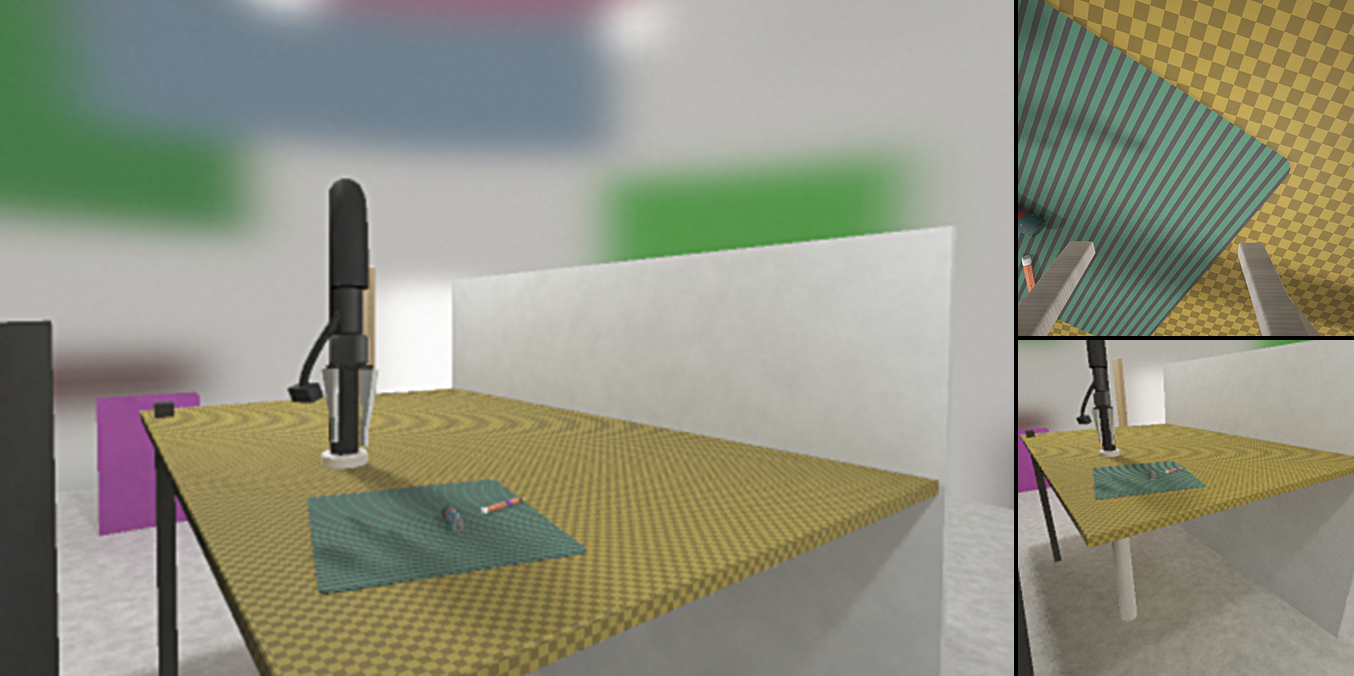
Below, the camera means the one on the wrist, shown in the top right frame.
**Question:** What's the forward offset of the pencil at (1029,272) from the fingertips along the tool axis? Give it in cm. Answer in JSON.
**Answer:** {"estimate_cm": 9.6}

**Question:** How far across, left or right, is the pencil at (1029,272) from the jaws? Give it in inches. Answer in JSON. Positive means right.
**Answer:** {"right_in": -6.8}

